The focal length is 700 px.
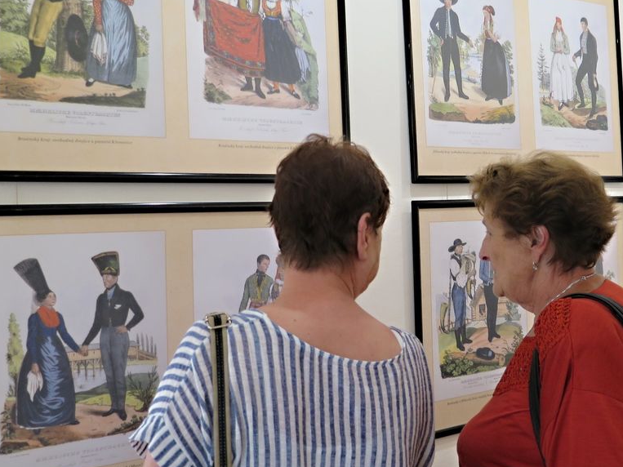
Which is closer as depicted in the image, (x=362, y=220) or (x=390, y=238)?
(x=362, y=220)

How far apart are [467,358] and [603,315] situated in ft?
3.50

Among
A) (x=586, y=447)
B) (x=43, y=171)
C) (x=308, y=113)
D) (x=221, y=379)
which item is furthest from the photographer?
(x=308, y=113)

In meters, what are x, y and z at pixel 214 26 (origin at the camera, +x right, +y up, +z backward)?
(-0.25, 0.53, -1.78)

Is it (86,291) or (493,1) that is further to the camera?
(493,1)

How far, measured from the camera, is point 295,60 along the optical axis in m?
1.89

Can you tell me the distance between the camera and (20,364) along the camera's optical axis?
1540mm

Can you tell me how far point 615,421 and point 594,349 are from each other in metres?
0.11

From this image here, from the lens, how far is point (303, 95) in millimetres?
1900

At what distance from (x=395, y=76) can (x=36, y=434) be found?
52.8 inches

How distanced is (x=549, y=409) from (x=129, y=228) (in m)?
1.02

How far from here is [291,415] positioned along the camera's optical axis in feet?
3.04

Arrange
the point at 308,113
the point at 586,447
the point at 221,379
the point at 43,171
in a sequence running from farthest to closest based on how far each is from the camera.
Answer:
1. the point at 308,113
2. the point at 43,171
3. the point at 586,447
4. the point at 221,379

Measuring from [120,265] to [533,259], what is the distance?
924 mm

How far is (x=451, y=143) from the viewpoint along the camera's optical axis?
7.11 ft

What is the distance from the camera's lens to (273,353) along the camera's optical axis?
924 mm

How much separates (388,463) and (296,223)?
1.20 ft

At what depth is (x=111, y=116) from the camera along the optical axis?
1.65 metres

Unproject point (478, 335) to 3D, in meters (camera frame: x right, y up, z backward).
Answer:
(0.53, -0.32, -2.21)

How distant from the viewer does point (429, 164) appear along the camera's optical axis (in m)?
2.12

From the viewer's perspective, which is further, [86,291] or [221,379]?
[86,291]

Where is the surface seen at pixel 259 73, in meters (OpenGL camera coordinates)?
(-0.14, 0.42, -1.84)

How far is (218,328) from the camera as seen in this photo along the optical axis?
898 mm
